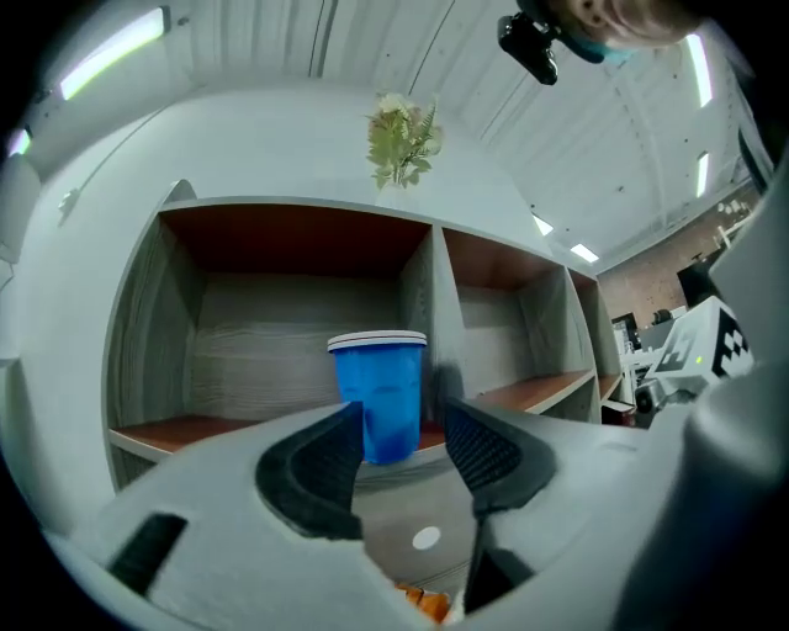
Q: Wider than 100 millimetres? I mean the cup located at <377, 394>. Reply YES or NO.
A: NO
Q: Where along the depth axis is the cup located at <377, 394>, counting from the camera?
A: 10.9 centimetres
